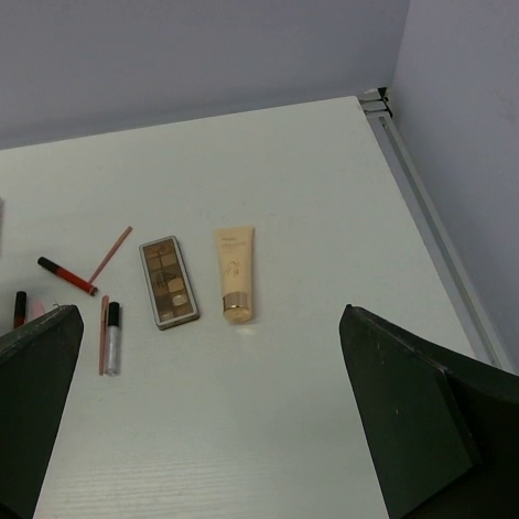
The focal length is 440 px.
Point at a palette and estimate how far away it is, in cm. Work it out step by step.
Position in the image: (173, 303)
Edge pixels: (147, 288), (187, 276)
Size in pixels = sqrt((187 - 147)^2 + (288 - 276)^2) = 42 px
Actual size: about 5.2 cm
Distance from the camera = focal length * actual size / size in pixels = 440 * 5.2 / 42 = 54.5 cm
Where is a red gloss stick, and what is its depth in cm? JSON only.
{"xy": [43, 262], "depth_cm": 58.7}
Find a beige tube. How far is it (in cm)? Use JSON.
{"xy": [235, 242], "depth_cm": 55.5}
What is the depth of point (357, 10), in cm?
64.1
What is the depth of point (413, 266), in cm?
51.6
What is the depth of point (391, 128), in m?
0.69
